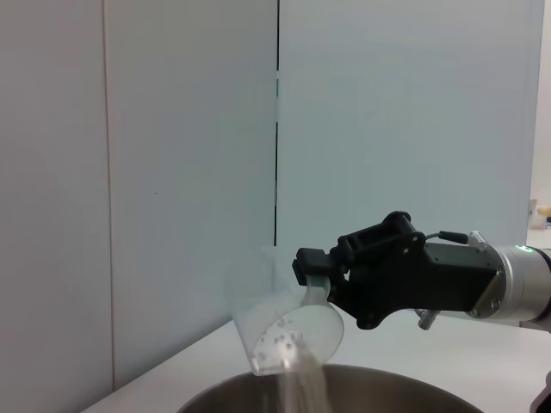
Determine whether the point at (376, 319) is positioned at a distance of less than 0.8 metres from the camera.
Yes.

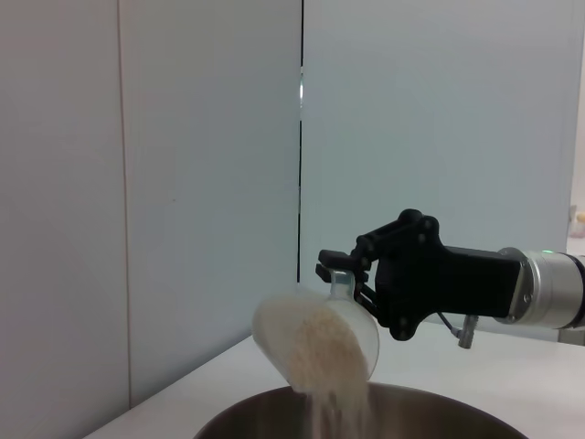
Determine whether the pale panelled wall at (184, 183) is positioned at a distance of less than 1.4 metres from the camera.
Yes.

